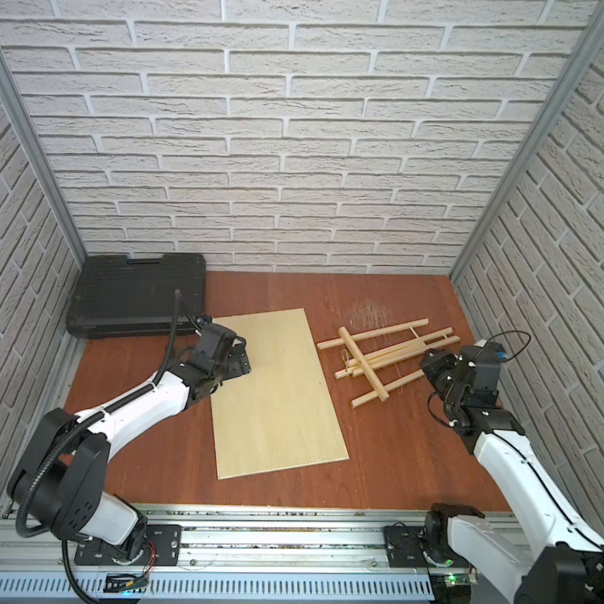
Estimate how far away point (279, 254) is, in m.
1.208
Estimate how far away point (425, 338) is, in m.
1.068
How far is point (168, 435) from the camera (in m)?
0.905
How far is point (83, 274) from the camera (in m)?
1.134
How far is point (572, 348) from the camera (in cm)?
80.5
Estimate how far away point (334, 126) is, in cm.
90.2
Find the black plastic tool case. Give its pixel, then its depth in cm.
(117, 297), 107.3 cm
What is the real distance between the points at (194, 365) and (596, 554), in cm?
57.8
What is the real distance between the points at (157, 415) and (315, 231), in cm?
78.5
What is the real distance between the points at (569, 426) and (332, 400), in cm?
49.9
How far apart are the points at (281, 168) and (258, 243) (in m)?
0.256
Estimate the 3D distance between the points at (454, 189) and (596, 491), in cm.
75.4
